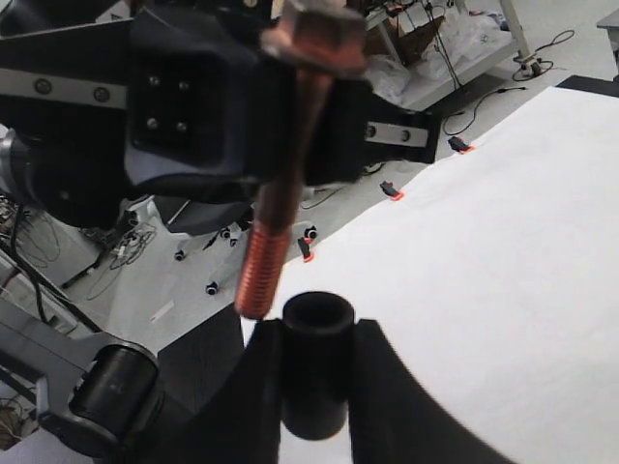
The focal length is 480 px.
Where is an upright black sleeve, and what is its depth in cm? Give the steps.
Location: (318, 372)
Endpoints: (318, 291), (318, 440)
Apparent size = 440 - 291 = 149 px
True size: about 3.3 cm
Depth = focal length * true size / apparent size = 480 * 3.3 / 149 = 10.6 cm
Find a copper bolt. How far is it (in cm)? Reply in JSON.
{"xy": [286, 165], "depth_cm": 10.2}
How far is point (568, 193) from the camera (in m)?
0.554
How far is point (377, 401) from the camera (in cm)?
8.3
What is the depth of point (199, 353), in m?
0.719
